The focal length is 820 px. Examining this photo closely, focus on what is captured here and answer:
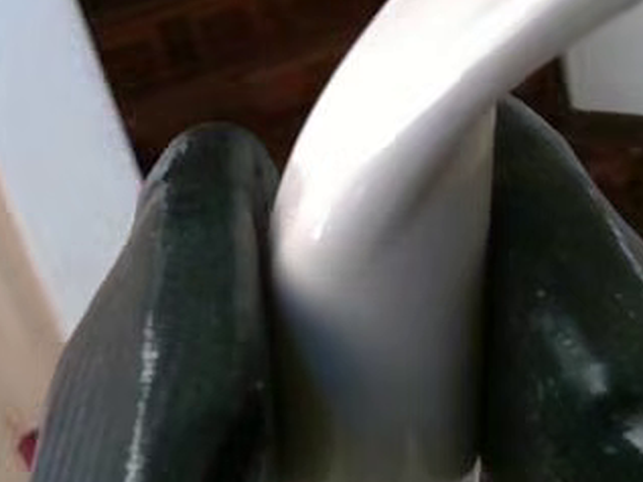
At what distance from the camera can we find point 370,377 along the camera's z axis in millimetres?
69

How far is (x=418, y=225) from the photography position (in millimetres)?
63

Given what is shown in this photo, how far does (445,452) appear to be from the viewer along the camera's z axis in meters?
0.076

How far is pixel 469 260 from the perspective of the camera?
0.219 ft

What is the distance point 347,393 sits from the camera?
2.77 inches

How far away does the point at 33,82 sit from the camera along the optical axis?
0.845 metres

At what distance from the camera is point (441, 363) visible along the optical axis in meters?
0.069

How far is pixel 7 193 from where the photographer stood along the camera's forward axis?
859 mm
